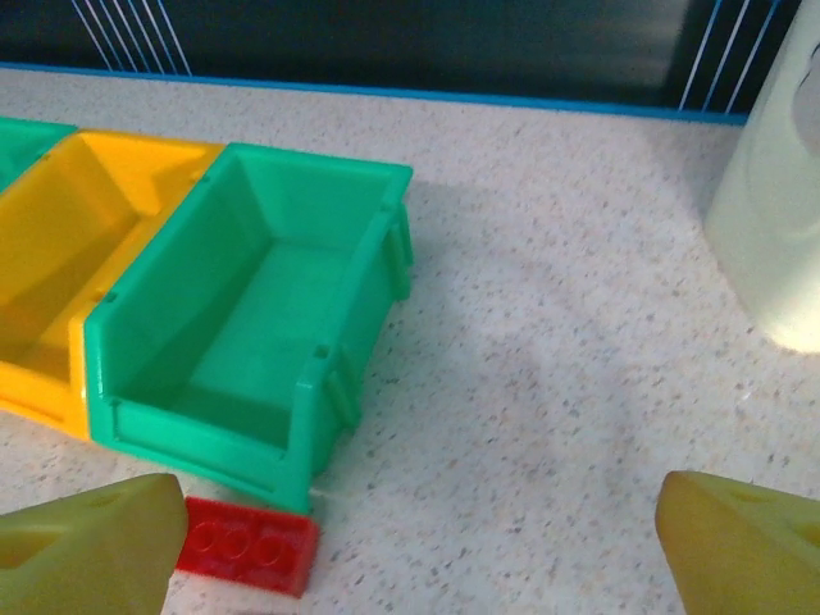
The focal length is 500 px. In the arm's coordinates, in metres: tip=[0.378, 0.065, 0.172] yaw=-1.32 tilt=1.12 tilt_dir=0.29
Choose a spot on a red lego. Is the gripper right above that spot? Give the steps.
Red lego: pixel (244, 545)
Spot straight below the gripper: below the image
Error right in the image ~ -0.089 m
Error up in the image ~ 0.026 m
Image right, in the arm's axes = (cos(yaw), sin(yaw)) = (cos(-1.32), sin(-1.32)) = (0.248, -0.969)
Image up, in the arm's axes = (-sin(yaw), cos(yaw)) = (0.969, 0.248)
Move = error right * image right + error up * image up = -0.089 * (0.248, -0.969) + 0.026 * (0.969, 0.248) = (0.003, 0.093) m
Target = tip + move = (0.378, 0.065) + (0.003, 0.093) = (0.381, 0.158) m
Length of the move = sqrt(0.003**2 + 0.093**2) = 0.093 m
Lined up (within 0.02 m)? 0.093 >= 0.02, so no
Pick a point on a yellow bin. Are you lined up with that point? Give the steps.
Yellow bin: pixel (86, 208)
Spot straight below the gripper: below the image
Error right in the image ~ -0.236 m
Error up in the image ~ 0.238 m
Image right, in the arm's axes = (cos(yaw), sin(yaw)) = (cos(-1.32), sin(-1.32)) = (0.248, -0.969)
Image up, in the arm's axes = (-sin(yaw), cos(yaw)) = (0.969, 0.248)
Move = error right * image right + error up * image up = -0.236 * (0.248, -0.969) + 0.238 * (0.969, 0.248) = (0.172, 0.288) m
Target = tip + move = (0.378, 0.065) + (0.172, 0.288) = (0.550, 0.353) m
Length of the move = sqrt(0.172**2 + 0.288**2) = 0.335 m
Lined up (within 0.02 m)? 0.335 >= 0.02, so no
